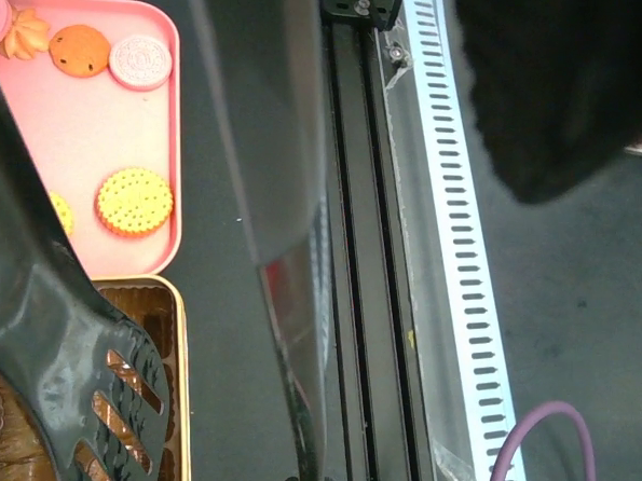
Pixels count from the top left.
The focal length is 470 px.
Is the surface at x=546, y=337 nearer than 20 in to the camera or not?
Yes.

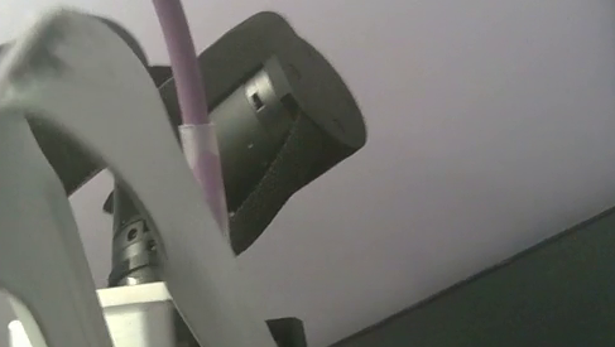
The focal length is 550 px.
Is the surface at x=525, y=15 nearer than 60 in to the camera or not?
Yes.

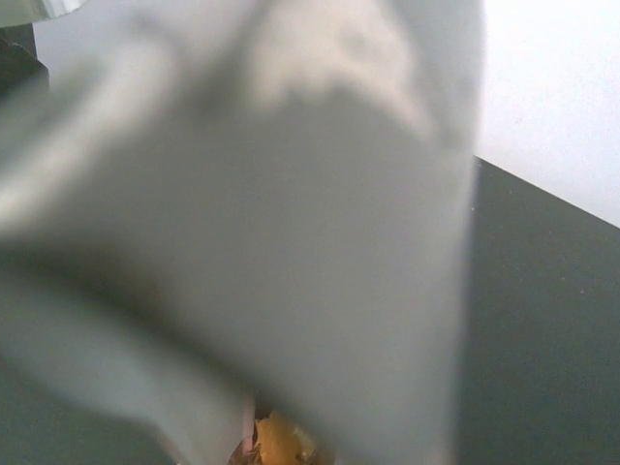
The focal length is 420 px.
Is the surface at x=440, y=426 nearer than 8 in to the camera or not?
No.

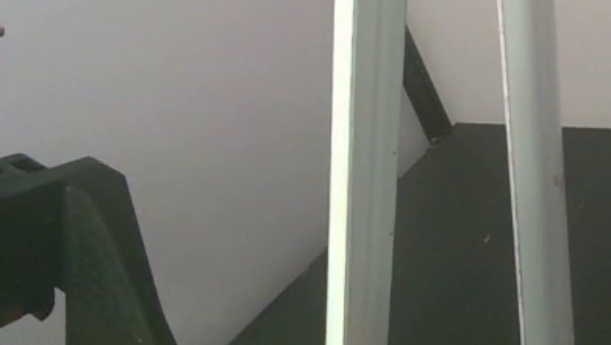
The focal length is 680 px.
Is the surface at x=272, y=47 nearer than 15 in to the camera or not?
No.

